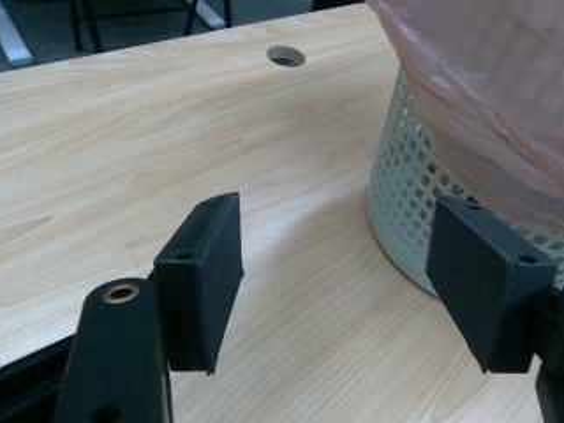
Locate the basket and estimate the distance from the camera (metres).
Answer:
[408, 212], 0.267 metres

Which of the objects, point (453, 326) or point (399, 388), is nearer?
point (399, 388)

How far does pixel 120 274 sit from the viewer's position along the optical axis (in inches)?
10.91

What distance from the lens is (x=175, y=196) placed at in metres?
0.326

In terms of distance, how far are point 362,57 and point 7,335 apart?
0.486 metres

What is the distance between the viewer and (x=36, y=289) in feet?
0.860

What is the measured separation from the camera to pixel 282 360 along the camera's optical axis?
254 mm

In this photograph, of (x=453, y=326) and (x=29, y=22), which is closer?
(x=453, y=326)

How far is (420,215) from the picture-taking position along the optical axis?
25.7cm

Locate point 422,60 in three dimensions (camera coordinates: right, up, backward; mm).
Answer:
(69, 74, -184)

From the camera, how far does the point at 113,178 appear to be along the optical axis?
32.9 centimetres

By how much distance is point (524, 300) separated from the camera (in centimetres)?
7.2

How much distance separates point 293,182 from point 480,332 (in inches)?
11.11

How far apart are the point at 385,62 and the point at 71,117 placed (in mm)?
389

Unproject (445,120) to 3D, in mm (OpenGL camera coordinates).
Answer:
(81, 45, -185)

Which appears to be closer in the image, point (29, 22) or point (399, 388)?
point (399, 388)

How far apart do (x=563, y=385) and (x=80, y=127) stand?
1.287 ft

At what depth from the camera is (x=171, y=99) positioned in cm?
40.5
